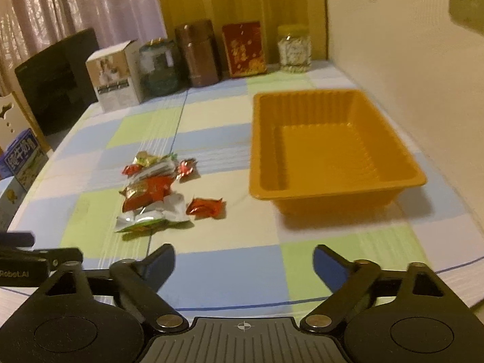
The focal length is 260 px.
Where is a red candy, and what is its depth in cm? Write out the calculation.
Position in the image: (200, 207)
Opposite edges: (187, 207), (222, 208)
Size in the image = √((222 − 187)² + (208 − 207)²) = 35 px
True size ≈ 4.7 cm
Depth = focal length × true size / size in the image = 260 × 4.7 / 35 = 34.9 cm
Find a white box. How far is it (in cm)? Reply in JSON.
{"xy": [113, 67], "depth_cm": 58.3}
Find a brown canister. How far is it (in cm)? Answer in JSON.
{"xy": [196, 40], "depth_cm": 59.5}
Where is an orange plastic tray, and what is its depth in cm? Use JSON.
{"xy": [326, 152], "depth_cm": 40.2}
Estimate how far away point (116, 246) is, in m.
0.323
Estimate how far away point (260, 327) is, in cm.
5.6
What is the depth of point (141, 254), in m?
0.311
